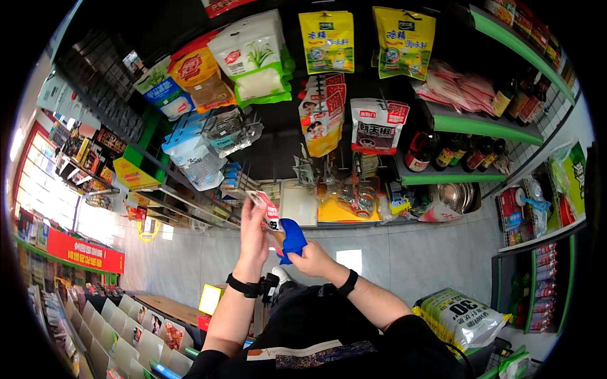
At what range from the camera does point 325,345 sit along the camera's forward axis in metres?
0.220

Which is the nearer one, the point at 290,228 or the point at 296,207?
the point at 290,228

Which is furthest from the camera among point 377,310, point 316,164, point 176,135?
point 316,164

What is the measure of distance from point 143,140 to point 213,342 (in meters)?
0.650

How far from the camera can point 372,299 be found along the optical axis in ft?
1.125

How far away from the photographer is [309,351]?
0.210 m

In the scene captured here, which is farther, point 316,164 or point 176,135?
point 316,164

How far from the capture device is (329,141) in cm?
64.7

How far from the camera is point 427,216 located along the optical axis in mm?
1021

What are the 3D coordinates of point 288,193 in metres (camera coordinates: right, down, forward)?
(-0.103, 0.028, 1.353)

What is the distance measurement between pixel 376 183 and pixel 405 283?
744 millimetres

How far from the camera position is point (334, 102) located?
53.1 cm

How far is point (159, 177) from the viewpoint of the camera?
1.977 ft

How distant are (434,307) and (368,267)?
0.573 m

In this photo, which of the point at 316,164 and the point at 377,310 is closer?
the point at 377,310

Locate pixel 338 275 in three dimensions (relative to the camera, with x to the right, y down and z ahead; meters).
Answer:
(0.073, 0.176, 0.370)

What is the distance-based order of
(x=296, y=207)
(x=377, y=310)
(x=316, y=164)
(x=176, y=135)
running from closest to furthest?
(x=377, y=310)
(x=176, y=135)
(x=316, y=164)
(x=296, y=207)

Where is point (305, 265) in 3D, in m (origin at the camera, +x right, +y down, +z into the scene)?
(0.005, 0.154, 0.376)

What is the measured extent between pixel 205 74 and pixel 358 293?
2.031 ft

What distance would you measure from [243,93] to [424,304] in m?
1.456

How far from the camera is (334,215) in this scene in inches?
48.76

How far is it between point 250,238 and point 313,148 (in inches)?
14.99

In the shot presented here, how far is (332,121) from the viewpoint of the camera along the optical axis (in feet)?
1.918
